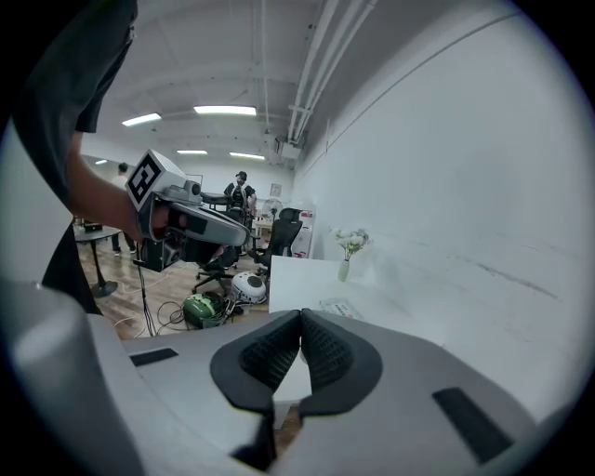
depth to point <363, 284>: 80.5cm.
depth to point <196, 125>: 296.0cm.
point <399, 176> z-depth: 69.3cm.
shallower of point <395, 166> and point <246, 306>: Point <395, 166>.
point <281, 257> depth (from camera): 110.6cm.
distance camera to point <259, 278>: 198.7cm.
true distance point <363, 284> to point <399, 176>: 69.9cm.
